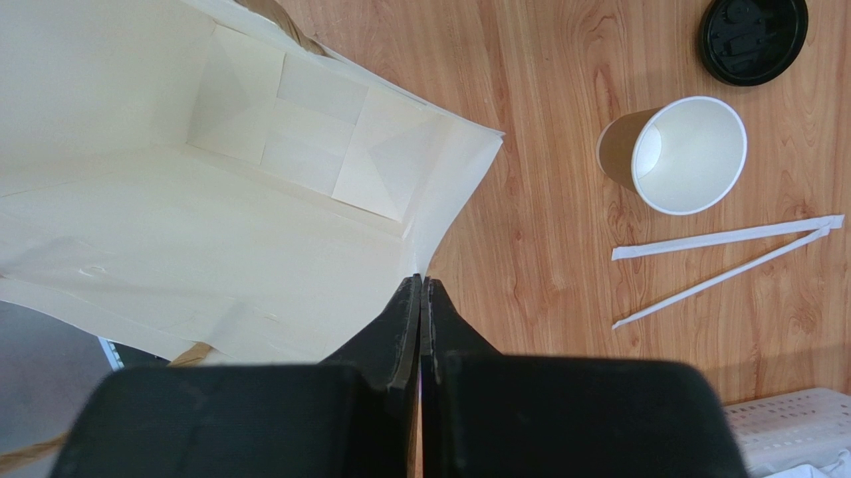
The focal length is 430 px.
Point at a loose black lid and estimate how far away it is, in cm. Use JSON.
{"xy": [750, 38], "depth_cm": 37.8}
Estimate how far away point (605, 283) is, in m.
0.443
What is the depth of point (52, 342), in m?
0.419
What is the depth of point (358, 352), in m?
0.083
